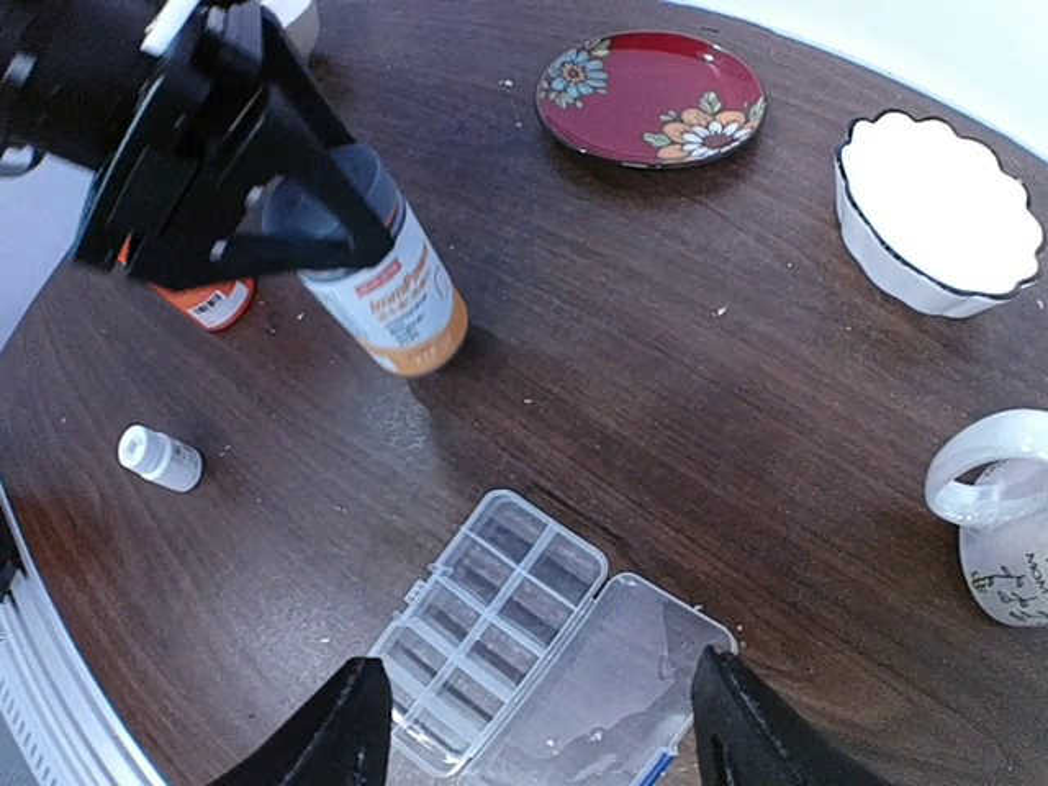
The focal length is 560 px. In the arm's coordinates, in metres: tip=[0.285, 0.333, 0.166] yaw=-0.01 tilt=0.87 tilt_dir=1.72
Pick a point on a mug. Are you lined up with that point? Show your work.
Mug: pixel (999, 511)
Going straight down, the gripper lands at: (603, 656)
Gap right in the image ≈ 0.181 m
Gap up in the image ≈ 0.036 m
Image right, in the arm's axes = (cos(yaw), sin(yaw)) = (cos(-0.01), sin(-0.01)) = (1.000, -0.010)
Image up, in the arm's axes = (-sin(yaw), cos(yaw)) = (0.010, 1.000)
Move = gap right × image right + gap up × image up = 0.181 × (1.000, -0.010) + 0.036 × (0.010, 1.000) = (0.181, 0.034) m
Target = tip + move = (0.285, 0.333) + (0.181, 0.034) = (0.466, 0.367) m
Length of the move = √(0.181² + 0.034²) = 0.184 m
Lined up (within 0.02 m)? 0.184 ≥ 0.02, so no
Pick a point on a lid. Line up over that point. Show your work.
Lid: pixel (529, 680)
Going straight down, the gripper lands at: (603, 656)
Gap right in the image ≈ -0.034 m
Gap up in the image ≈ -0.010 m
Image right, in the arm's axes = (cos(yaw), sin(yaw)) = (cos(-0.01), sin(-0.01)) = (1.000, -0.010)
Image up, in the arm's axes = (-sin(yaw), cos(yaw)) = (0.010, 1.000)
Move = gap right × image right + gap up × image up = -0.034 × (1.000, -0.010) + (-0.010) × (0.010, 1.000) = (-0.034, -0.010) m
Target = tip + move = (0.285, 0.333) + (-0.034, -0.010) = (0.251, 0.323) m
Length of the move = √((-0.034)² + (-0.010)²) = 0.035 m
Lined up before the move (within 0.02 m)? 0.035 ≥ 0.02, so no
